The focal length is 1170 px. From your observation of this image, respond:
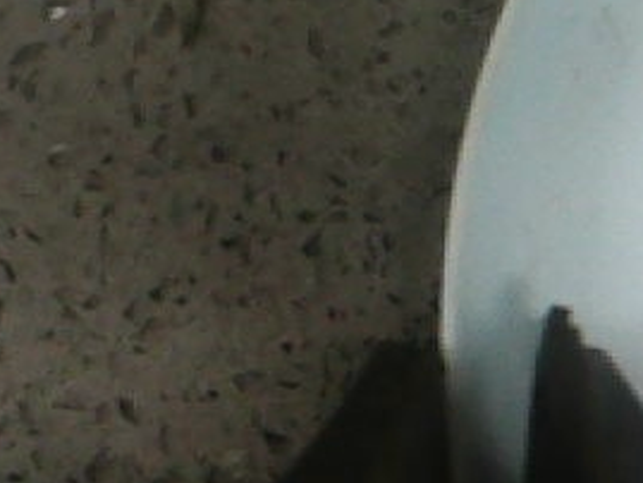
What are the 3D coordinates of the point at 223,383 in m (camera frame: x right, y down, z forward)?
(-0.011, 0.016, 0.139)

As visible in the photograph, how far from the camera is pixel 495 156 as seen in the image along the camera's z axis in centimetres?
13.7

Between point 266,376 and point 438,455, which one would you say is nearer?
point 438,455

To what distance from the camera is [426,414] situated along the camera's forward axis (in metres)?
0.110

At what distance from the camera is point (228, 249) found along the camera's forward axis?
14.1cm

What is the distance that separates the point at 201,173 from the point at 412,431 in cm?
5.1

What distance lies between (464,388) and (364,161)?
30 mm

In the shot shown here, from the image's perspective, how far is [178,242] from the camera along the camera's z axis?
141mm

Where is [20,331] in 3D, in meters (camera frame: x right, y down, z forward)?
(-0.033, 0.010, 0.140)

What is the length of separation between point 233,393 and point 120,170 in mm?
29

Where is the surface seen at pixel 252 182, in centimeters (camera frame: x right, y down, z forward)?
(-0.8, -0.7, 14.2)

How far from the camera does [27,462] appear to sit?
13.8 centimetres

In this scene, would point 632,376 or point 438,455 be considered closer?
point 438,455

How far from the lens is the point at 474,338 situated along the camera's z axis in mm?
133

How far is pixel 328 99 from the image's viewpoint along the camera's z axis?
14.3 cm

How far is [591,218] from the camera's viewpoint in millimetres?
141

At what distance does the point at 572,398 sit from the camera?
0.110 metres

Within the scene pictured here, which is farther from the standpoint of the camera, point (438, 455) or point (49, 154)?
point (49, 154)

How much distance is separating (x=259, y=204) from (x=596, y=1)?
0.159ft

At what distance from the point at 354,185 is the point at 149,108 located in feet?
0.085
